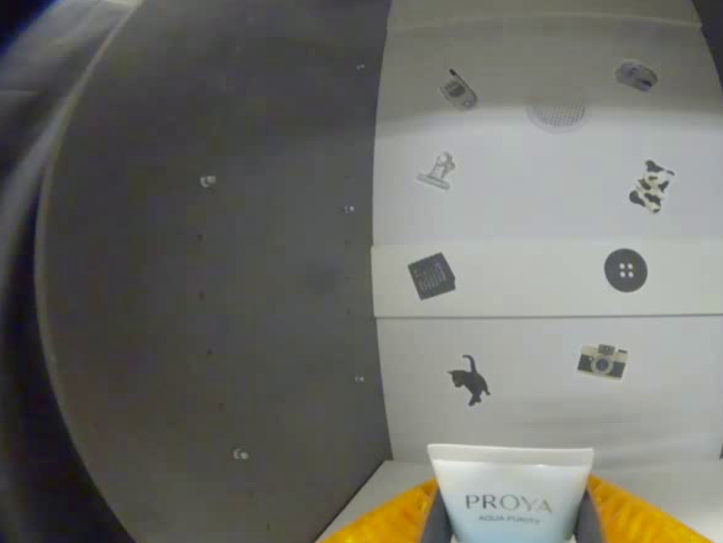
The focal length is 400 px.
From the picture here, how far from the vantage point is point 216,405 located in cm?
20.1

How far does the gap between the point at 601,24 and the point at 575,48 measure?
2.20 inches

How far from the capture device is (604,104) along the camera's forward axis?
30.6 cm

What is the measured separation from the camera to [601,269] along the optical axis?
30.6 cm

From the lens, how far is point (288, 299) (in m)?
0.27

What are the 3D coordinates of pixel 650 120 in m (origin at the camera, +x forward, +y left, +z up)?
(0.286, -0.249, 0.177)

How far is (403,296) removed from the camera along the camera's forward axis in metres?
0.39

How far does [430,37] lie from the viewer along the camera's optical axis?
15.09 inches

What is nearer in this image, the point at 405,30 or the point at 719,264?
the point at 719,264

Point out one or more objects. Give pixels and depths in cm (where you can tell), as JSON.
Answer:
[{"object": "black cat", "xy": [470, 380], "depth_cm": 35.5}, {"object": "cosmetic tube", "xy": [512, 533]}, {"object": "dark square", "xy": [430, 276], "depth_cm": 37.4}, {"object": "round button", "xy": [625, 270], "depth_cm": 29.6}, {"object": "back panel", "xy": [559, 218], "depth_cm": 32.4}]

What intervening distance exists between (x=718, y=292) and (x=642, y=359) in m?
0.10

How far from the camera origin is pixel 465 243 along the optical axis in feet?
1.18

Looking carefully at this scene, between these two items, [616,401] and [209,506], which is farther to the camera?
[616,401]

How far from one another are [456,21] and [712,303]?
43.7 cm

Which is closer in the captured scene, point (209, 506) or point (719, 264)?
point (209, 506)

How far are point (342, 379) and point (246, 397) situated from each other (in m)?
0.12

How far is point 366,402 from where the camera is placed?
0.36 metres

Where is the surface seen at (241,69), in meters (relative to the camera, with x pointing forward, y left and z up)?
(0.217, 0.089, 0.141)
